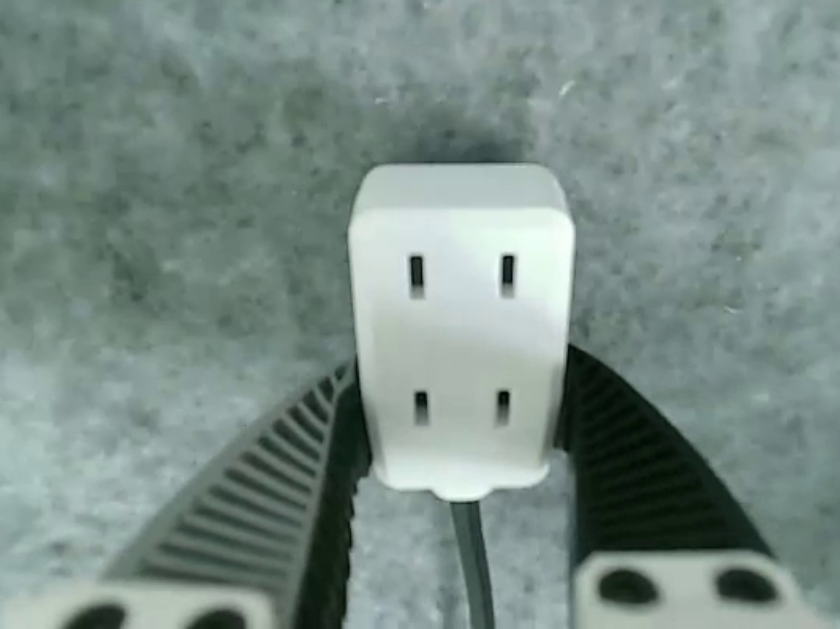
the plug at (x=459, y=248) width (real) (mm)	30
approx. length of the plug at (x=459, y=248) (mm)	55
